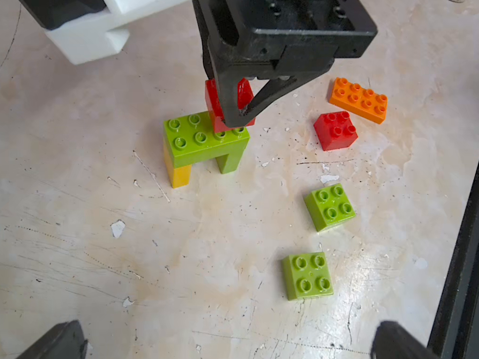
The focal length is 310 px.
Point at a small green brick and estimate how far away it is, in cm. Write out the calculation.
Pixel: (308, 277)
Edges: (284, 279), (329, 272)
Apparent size = √((329 − 284)² + (279 − 272)²) = 46 px
Physical size ≈ 3.6 cm
Depth = focal length × physical size / apparent size = 310 × 3.6 / 46 = 24.3 cm
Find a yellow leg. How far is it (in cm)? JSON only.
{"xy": [179, 173], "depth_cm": 26.5}
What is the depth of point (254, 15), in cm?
12.5
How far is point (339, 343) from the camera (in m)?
0.250
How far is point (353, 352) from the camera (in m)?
0.249
